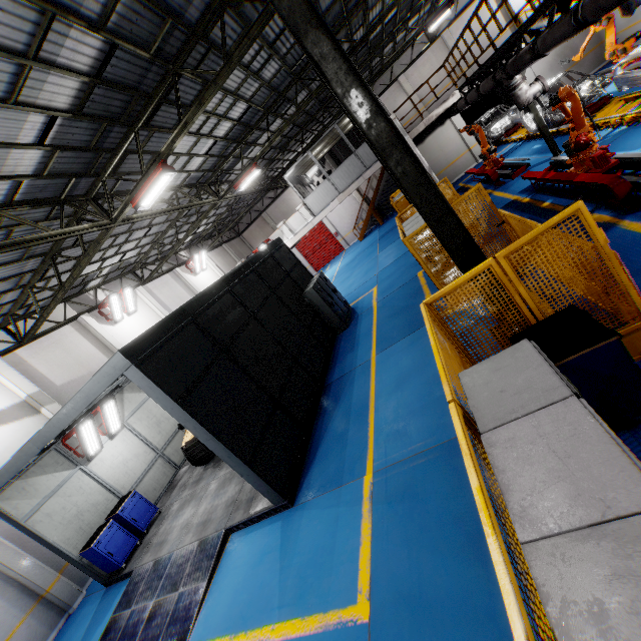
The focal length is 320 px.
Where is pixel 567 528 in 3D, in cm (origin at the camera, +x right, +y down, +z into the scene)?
(111, 94, 144)

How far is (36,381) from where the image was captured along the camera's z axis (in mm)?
12852

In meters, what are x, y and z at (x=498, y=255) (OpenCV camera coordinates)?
(2.12, -0.77, 3.82)

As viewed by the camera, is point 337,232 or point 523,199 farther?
point 337,232

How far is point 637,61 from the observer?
12398mm

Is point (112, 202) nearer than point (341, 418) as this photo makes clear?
No

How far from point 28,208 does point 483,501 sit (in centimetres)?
1138

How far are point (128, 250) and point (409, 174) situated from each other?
16.2 m

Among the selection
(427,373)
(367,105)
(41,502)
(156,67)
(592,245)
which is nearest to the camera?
(592,245)

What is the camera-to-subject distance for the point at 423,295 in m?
10.3

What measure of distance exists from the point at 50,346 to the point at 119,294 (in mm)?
4901

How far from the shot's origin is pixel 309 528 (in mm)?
5777

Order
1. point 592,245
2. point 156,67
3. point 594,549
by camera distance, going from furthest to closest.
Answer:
point 156,67 > point 592,245 > point 594,549

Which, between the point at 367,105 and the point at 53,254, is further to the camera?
the point at 53,254

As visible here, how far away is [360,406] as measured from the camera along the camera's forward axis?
7785mm

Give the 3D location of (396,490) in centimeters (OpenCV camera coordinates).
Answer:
(121, 271, 512)

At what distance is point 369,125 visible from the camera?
15.9ft

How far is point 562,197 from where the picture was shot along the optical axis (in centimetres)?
888

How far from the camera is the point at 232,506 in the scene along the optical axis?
7.84m

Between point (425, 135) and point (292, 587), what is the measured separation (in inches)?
902

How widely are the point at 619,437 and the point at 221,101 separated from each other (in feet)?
44.5

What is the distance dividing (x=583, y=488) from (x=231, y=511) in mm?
7989

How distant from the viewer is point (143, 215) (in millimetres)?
11484
